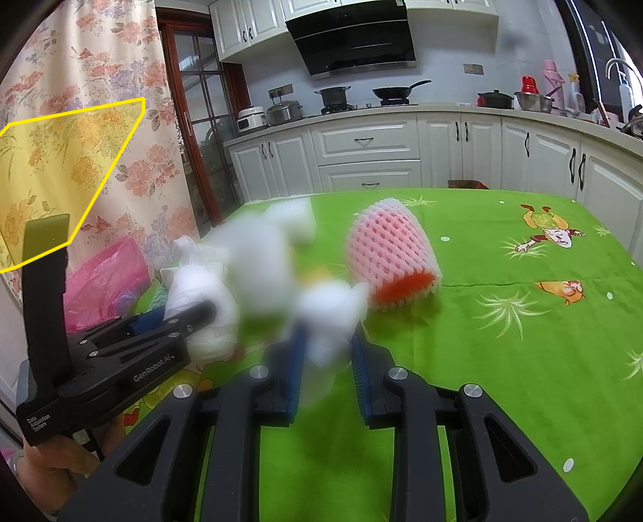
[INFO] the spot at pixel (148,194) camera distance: 0.583 meters.
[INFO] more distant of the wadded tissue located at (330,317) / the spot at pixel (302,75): The spot at pixel (302,75).
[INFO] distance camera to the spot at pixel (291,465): 0.118 meters.
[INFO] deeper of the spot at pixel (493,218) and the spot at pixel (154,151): The spot at pixel (154,151).
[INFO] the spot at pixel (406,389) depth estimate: 0.068 meters.
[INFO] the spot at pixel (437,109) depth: 1.197 meters.
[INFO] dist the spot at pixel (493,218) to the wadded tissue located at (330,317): 0.340 meters.
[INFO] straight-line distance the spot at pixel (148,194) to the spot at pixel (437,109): 1.577 meters.
